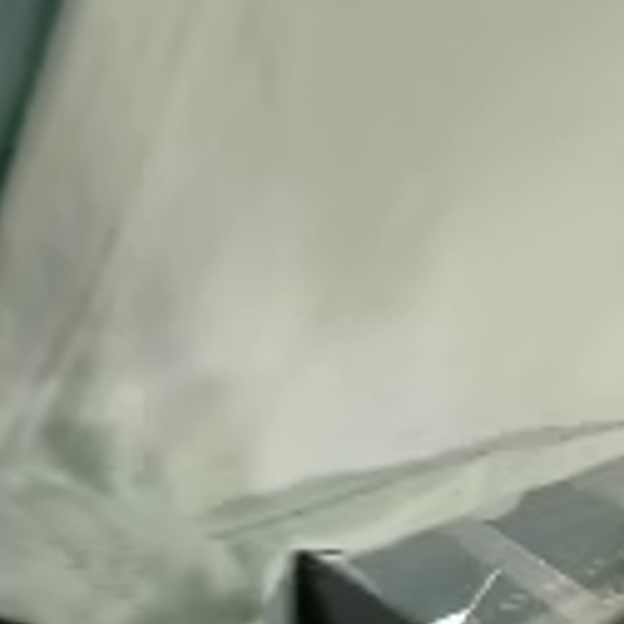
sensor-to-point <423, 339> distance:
0.203 m
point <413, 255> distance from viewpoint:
0.184 m
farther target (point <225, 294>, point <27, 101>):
point <225, 294>
